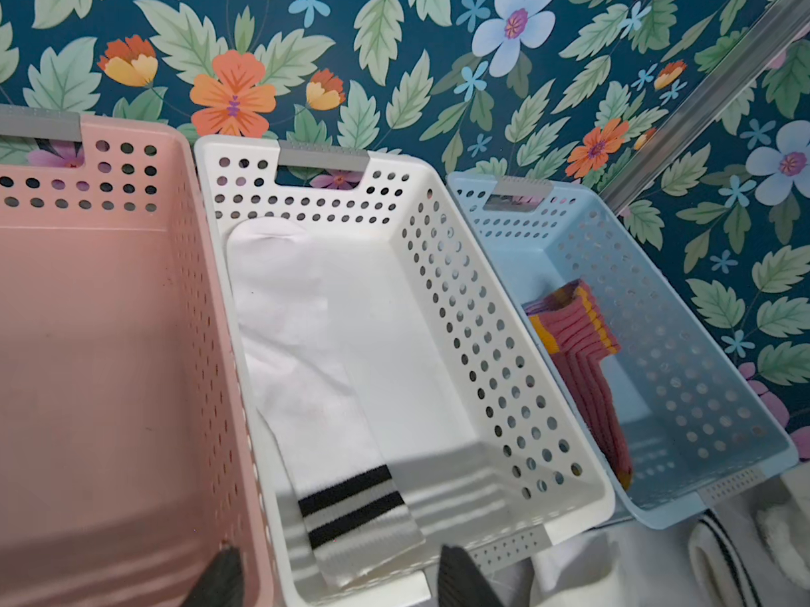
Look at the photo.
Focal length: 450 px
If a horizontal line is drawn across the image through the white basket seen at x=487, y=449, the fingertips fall below it.
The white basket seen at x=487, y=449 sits 0.35 m from the camera.
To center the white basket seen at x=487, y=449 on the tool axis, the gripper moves 0.11 m right and 0.16 m down.
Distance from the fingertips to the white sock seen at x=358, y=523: 0.20 m.
